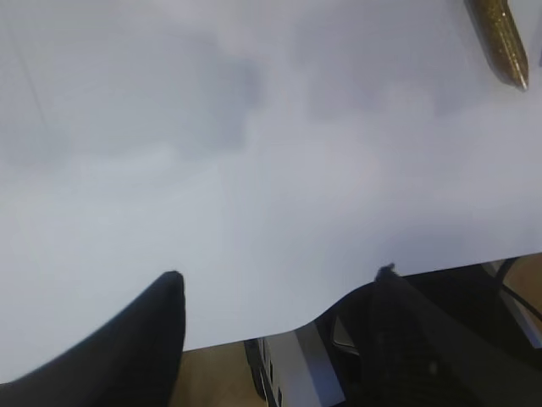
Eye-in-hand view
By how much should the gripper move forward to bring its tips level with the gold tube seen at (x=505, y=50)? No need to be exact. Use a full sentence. To be level with the gold tube seen at (x=505, y=50), the gripper must still advance 12 centimeters.
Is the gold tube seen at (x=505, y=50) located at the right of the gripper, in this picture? yes
